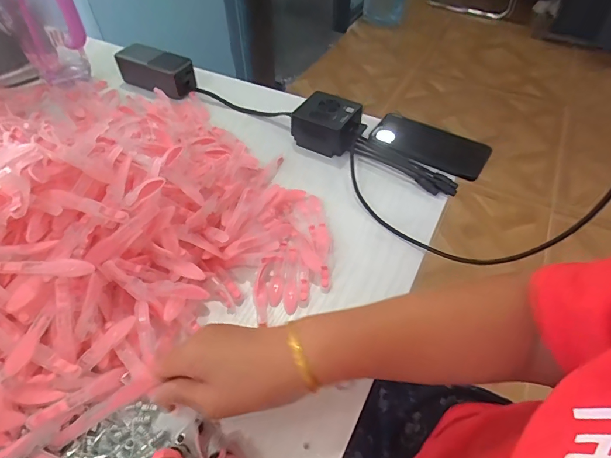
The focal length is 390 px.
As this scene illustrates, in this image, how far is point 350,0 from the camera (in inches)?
90.27

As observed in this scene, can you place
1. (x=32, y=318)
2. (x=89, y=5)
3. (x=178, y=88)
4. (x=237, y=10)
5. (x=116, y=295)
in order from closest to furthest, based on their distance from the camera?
(x=32, y=318), (x=116, y=295), (x=178, y=88), (x=237, y=10), (x=89, y=5)

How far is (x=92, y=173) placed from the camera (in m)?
0.364

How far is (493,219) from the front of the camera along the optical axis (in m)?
1.609

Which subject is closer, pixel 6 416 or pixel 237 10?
pixel 6 416

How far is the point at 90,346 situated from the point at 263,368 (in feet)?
0.542

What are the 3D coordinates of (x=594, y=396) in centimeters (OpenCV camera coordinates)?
(16.7, 9.7, 22.5)

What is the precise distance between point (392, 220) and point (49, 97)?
23.48 inches

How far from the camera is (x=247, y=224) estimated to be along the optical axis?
429 mm

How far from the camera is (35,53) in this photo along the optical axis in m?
0.612

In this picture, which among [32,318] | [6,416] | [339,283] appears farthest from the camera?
[339,283]

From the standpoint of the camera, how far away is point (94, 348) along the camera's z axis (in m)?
0.331

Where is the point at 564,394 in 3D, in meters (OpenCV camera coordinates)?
(0.160, 0.103, 0.240)

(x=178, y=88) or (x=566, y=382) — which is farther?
(x=178, y=88)

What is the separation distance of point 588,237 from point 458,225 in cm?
53.2

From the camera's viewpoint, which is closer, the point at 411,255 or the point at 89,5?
the point at 411,255

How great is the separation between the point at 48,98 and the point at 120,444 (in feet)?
1.924

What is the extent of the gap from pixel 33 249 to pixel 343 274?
28.5cm

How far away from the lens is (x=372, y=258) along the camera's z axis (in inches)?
16.75

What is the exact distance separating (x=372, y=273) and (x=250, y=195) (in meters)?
0.162

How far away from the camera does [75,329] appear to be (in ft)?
1.083

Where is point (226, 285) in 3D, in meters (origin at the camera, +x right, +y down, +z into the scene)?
(-0.080, 0.058, 0.394)

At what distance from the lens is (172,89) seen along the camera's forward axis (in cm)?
62.8
